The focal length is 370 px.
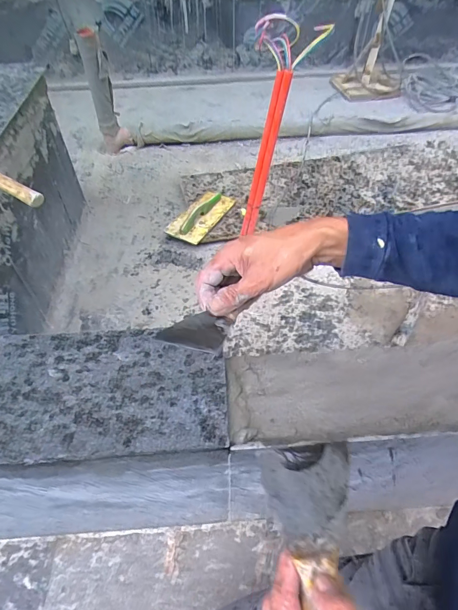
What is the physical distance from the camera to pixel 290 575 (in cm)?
26.6

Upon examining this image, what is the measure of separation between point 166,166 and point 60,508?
1856 millimetres

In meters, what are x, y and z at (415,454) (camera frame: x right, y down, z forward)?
(0.240, 0.192, 0.476)

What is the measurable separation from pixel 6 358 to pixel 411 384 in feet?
1.772

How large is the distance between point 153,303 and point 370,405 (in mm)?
995

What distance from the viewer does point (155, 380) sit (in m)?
0.469

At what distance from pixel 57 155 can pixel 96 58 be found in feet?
2.734

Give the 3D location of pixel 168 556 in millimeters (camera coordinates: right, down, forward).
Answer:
(-114, 474, 697)

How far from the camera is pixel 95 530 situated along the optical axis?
2.312 feet

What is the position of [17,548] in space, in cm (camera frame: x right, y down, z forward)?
(-40.4, 46.7, 70.7)

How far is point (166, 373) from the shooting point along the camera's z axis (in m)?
0.476

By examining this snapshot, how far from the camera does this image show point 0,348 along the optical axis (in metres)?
0.505

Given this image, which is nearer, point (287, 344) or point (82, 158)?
point (287, 344)

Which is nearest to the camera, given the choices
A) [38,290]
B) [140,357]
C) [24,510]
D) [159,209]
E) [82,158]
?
[140,357]

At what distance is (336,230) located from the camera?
0.375m

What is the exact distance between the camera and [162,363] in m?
0.484

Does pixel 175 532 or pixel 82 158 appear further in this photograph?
pixel 82 158

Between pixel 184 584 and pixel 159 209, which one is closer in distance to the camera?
pixel 184 584

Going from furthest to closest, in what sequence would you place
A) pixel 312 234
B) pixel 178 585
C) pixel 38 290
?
pixel 38 290 > pixel 178 585 > pixel 312 234

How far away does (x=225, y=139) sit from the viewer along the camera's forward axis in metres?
2.263

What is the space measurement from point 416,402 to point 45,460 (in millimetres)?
451

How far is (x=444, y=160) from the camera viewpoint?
2022 millimetres

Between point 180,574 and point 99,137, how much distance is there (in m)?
2.341
